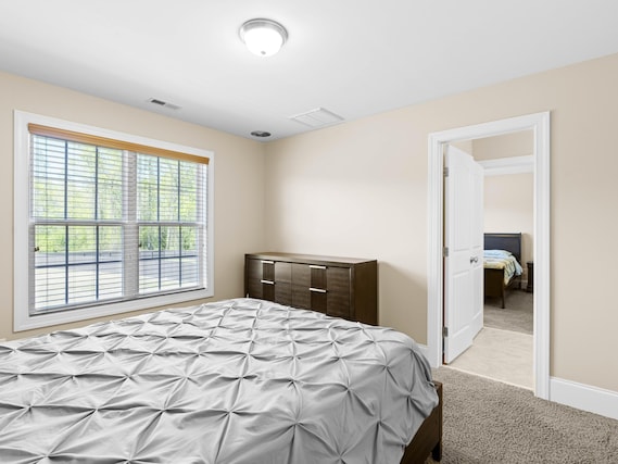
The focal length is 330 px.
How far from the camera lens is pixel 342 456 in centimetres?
113

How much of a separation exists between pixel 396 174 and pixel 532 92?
1.26 meters

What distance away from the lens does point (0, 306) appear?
254 cm

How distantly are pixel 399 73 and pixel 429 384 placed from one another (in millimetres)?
2208

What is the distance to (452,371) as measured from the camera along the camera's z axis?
3.07 metres

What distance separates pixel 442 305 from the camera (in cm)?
323

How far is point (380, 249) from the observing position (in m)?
3.52

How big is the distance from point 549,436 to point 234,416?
2.12m

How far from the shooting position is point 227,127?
3.96 metres

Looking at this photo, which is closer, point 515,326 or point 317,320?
point 317,320

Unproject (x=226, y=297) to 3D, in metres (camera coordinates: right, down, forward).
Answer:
(-1.04, 0.82, 4.19)

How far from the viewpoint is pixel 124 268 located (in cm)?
332

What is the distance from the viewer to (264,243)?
15.3 feet

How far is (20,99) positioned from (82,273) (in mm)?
1504

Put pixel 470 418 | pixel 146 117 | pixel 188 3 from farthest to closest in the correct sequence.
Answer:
pixel 146 117
pixel 470 418
pixel 188 3

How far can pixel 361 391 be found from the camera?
1.34m

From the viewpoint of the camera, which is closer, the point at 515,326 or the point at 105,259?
the point at 105,259

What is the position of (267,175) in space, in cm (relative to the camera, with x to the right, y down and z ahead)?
(-58, -79, 463)

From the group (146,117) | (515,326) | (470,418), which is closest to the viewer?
(470,418)

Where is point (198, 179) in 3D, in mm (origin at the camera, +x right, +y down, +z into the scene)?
(-1311, -617, 3920)

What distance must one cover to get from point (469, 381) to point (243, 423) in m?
2.49

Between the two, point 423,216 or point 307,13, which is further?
point 423,216

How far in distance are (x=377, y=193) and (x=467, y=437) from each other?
88.3 inches
